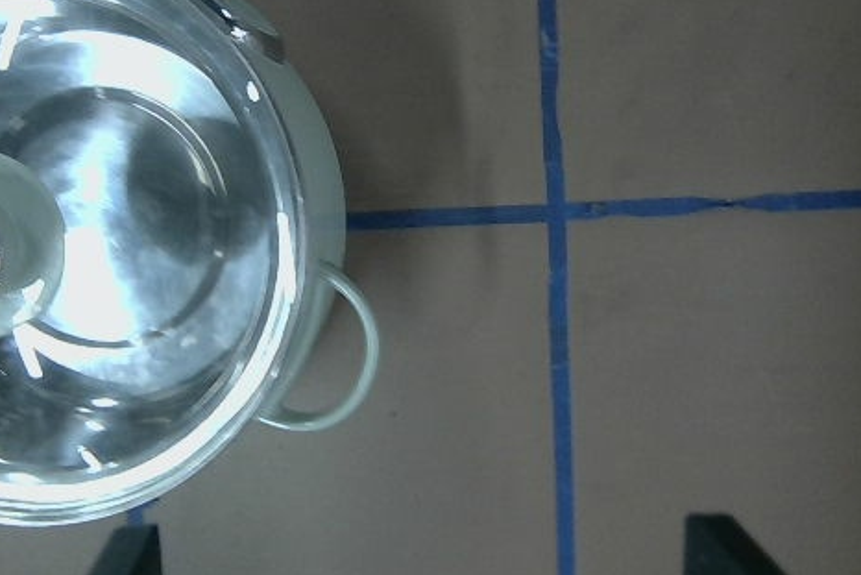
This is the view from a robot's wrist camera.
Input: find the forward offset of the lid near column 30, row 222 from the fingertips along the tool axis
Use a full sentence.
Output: Looking down the gripper's axis, the fingertips are behind the lid near column 30, row 222 by 155mm.
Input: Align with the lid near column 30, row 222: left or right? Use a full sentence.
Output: To grasp the lid near column 30, row 222, the jaws have to slide left.
